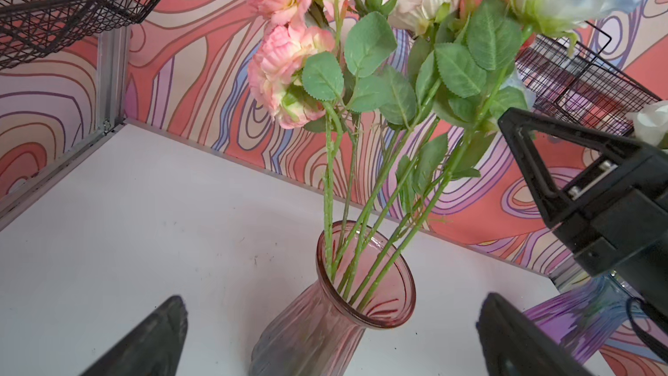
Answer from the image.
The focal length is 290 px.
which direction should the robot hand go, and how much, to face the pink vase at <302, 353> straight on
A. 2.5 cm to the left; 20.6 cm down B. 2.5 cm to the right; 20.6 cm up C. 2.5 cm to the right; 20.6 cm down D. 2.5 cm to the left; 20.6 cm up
A. 2.5 cm to the left; 20.6 cm down
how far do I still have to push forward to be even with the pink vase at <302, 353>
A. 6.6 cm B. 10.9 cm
B. 10.9 cm
